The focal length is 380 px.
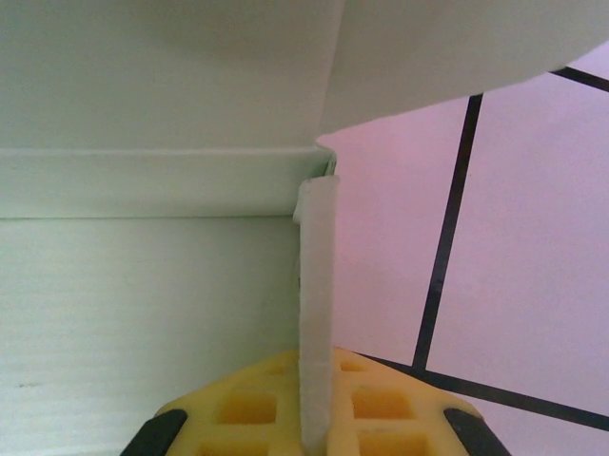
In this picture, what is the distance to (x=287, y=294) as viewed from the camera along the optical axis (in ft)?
0.326

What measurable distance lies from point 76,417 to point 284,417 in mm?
62

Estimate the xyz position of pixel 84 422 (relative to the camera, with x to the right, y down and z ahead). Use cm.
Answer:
(-5.4, 4.6, 9.1)

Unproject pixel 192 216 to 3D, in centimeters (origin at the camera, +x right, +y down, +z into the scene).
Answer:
(-2.9, -0.4, 9.7)

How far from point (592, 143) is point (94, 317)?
15.1 cm

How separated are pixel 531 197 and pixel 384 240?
4.7 centimetres

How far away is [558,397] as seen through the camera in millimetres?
105

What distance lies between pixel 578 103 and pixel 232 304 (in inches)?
4.75

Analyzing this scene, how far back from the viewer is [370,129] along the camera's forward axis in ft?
0.351

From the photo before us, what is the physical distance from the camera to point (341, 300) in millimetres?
101

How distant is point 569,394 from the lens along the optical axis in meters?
0.105

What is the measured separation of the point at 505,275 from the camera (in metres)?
0.107

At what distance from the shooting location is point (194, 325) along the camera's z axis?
0.096 metres

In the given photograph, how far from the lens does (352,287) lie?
0.102 meters

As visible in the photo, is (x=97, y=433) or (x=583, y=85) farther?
(x=583, y=85)

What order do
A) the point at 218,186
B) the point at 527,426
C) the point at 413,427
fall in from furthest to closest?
the point at 527,426 > the point at 218,186 > the point at 413,427

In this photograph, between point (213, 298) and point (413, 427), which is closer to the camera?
point (413, 427)
